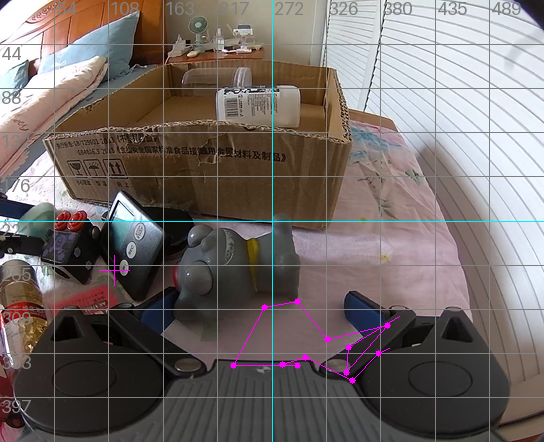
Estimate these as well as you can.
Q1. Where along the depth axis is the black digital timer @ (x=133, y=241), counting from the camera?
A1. 14.7 cm

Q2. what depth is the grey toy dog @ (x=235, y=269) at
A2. 12.5 cm

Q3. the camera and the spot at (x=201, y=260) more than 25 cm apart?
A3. no

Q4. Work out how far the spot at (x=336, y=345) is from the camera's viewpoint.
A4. 13.1 cm

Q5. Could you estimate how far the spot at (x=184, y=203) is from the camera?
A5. 18.1 cm

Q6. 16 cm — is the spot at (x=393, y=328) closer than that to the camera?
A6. yes

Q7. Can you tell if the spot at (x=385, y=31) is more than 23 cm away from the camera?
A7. yes

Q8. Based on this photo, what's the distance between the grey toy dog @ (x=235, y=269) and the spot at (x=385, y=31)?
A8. 68.4 cm

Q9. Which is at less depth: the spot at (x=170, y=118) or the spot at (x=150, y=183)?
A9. the spot at (x=150, y=183)

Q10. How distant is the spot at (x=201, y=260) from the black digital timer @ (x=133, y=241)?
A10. 5.6 cm

